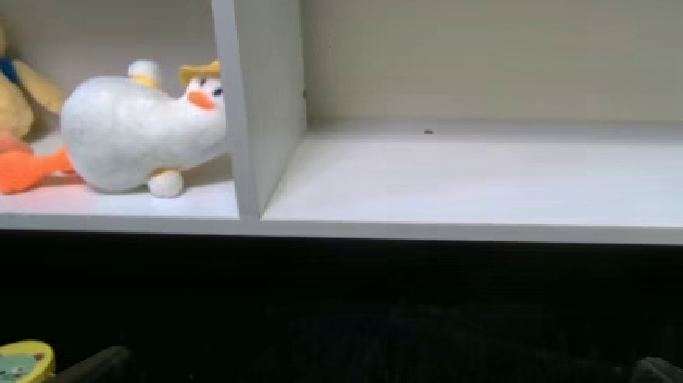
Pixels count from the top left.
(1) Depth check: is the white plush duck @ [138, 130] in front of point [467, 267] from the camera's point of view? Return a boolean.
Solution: true
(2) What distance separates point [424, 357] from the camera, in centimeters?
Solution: 32.6 cm, roughly.
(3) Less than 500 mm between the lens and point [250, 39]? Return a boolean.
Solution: true
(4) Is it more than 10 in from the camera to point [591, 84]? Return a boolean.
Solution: true
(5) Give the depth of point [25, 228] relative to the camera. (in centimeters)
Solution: Around 34.3 cm.
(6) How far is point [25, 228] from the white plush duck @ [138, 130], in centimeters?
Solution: Straight line: 9.6 cm.
